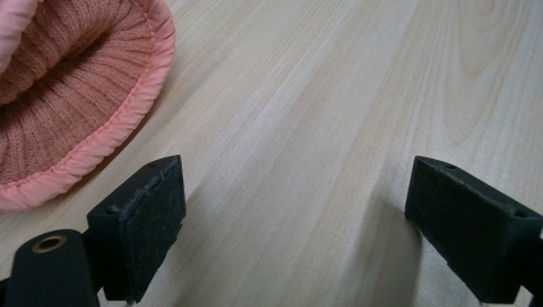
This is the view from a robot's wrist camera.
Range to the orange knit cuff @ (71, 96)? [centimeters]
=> 10.0 cm
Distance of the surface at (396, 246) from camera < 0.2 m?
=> Yes
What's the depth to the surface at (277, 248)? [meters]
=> 0.099 m
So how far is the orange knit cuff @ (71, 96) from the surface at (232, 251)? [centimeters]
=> 8.1 cm
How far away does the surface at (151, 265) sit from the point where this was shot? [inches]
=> 2.7 in
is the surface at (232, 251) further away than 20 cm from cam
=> No
